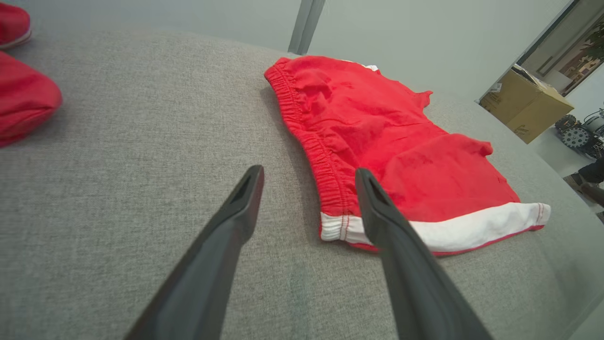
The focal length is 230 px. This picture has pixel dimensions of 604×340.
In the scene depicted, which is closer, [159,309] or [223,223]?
[159,309]

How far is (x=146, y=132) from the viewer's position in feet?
0.545

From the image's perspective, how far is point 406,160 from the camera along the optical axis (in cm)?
22.6

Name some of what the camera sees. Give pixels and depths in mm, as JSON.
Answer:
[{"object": "cardboard box", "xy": [524, 104], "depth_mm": 927}]

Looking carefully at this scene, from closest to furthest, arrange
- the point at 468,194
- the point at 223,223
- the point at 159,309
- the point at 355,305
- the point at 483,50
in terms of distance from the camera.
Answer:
the point at 159,309
the point at 223,223
the point at 355,305
the point at 468,194
the point at 483,50

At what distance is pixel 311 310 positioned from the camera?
0.134 m

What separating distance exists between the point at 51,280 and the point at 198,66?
0.706ft

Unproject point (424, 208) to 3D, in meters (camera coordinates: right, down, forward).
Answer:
(0.101, 0.038, 0.188)

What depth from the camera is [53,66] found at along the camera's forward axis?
17.9 centimetres

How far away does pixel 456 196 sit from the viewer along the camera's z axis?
9.18 inches

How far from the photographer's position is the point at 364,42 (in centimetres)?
72.7

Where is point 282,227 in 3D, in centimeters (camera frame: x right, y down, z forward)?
(-1.3, 4.4, 15.6)

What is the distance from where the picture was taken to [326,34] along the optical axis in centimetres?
67.9

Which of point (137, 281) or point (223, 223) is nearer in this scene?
point (223, 223)

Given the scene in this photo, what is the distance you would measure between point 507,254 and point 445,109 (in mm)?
290

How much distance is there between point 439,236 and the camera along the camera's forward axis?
0.563ft

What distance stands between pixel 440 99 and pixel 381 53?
1.262ft

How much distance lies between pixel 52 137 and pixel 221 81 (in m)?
0.143
